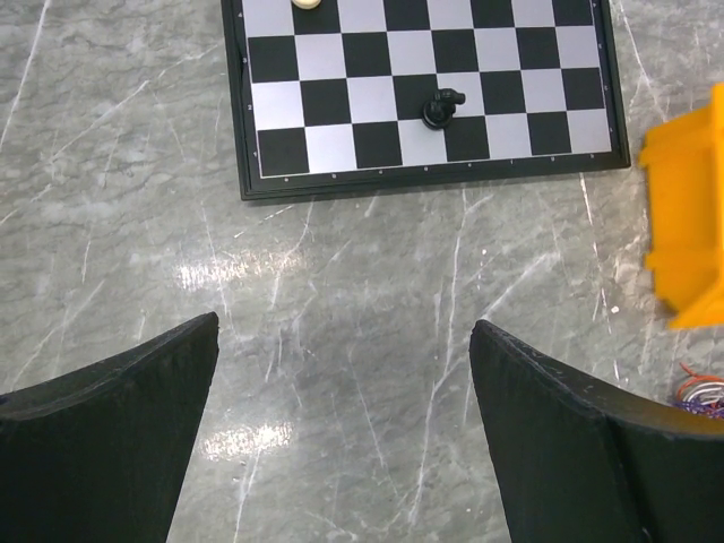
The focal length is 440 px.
- Closer to the TCP: the chessboard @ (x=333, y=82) or the yellow bin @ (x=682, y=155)? Reply in plain English.
- Between the chessboard and the yellow bin, my fingertips are closest to the chessboard.
